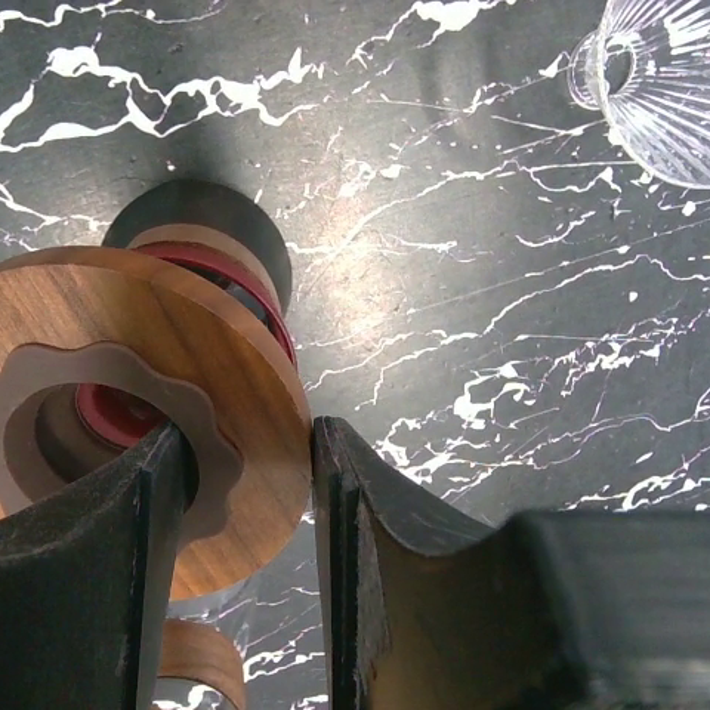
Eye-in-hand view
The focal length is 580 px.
how far from the wooden disc at <65, 296> are the gripper tips right now
Answer:
Approx. 5.6 cm.
